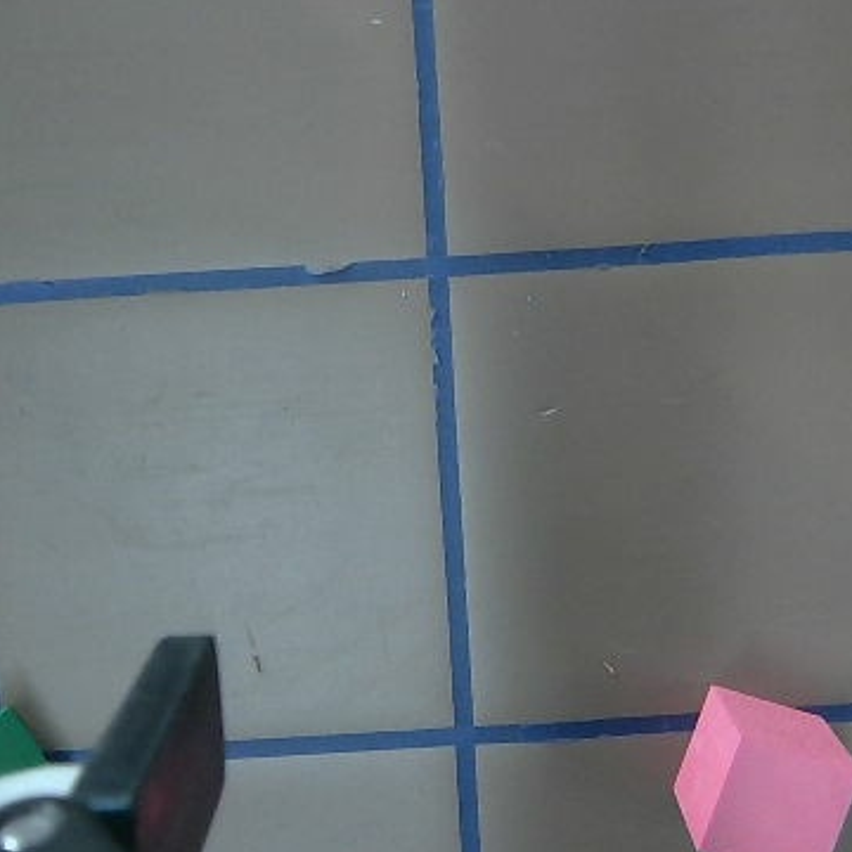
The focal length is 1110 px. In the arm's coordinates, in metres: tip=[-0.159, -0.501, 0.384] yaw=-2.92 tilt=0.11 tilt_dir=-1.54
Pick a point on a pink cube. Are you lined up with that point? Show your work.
Pink cube: at (765, 789)
Going straight down, the gripper lands at: (497, 385)
Error right in the picture ≈ 0.117 m
Error up in the picture ≈ -0.176 m
Picture right, in the arm's axes = (cos(yaw), sin(yaw)) = (cos(-2.92), sin(-2.92)) = (-0.976, -0.220)
Picture up, in the arm's axes = (-sin(yaw), cos(yaw)) = (0.220, -0.976)
Move = error right × picture right + error up × picture up = 0.117 × (-0.976, -0.220) + (-0.176) × (0.220, -0.976) = (-0.153, 0.146) m
Target = tip + move = (-0.159, -0.501) + (-0.153, 0.146) = (-0.312, -0.355) m
Length of the move = √((-0.153)² + 0.146²) = 0.211 m
Lined up (within 0.02 m)? 0.211 ≥ 0.02, so no
